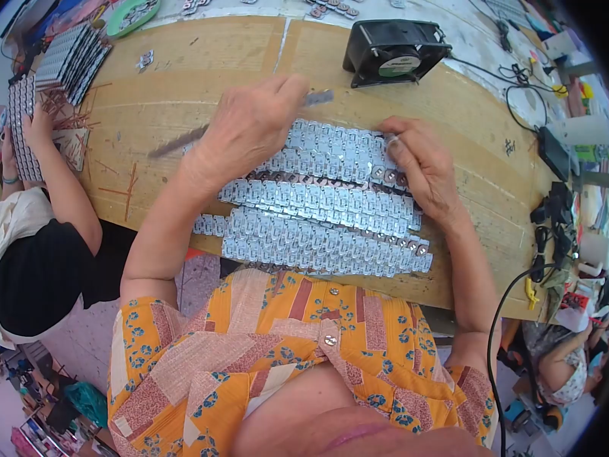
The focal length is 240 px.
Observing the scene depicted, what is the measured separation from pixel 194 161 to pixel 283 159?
0.381 ft

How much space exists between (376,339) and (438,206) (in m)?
0.17

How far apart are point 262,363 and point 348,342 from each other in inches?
3.58

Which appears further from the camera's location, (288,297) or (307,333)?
(288,297)

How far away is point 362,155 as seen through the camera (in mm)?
286

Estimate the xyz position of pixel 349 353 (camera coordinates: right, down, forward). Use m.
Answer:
(0.047, 0.122, 0.206)

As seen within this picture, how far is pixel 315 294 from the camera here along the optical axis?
29.1 cm

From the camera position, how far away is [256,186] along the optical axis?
0.28 metres

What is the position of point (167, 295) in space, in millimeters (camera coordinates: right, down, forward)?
(-199, 97, 291)

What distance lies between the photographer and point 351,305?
0.28 metres

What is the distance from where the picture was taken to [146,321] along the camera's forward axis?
20.2 cm

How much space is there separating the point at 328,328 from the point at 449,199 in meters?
0.20

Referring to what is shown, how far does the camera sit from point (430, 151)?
21.9cm

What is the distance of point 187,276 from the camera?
114.5 centimetres

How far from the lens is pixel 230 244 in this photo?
1.048 feet

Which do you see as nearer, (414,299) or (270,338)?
(270,338)

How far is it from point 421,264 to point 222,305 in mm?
278

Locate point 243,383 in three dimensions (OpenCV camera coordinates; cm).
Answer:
(-4.4, 11.9, 14.6)

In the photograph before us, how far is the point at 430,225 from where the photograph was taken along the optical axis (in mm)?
319

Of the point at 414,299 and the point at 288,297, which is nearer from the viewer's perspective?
the point at 288,297

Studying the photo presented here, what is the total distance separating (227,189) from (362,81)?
0.774 feet

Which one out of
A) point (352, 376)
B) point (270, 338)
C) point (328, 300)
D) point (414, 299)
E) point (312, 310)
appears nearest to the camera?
point (352, 376)

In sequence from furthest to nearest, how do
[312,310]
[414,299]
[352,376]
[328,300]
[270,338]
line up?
[414,299] → [328,300] → [312,310] → [270,338] → [352,376]
